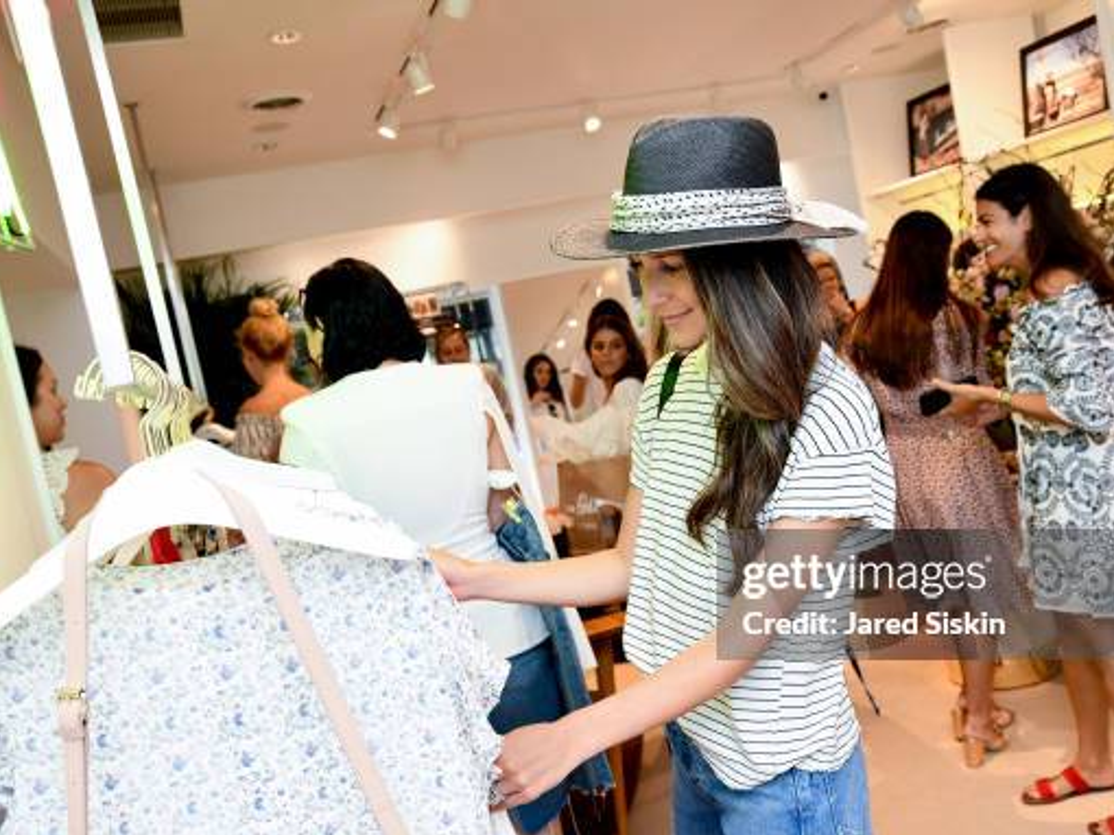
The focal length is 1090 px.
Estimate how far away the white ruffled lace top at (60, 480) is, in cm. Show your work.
Opposite edges: (76, 448), (60, 524)
True span ≈ 16.1 cm
Apparent span = sqrt((76 - 60)^2 + (524 - 448)^2) = 78 px
Depth = focal length * true span / apparent span = 1090 * 16.1 / 78 = 225.0 cm
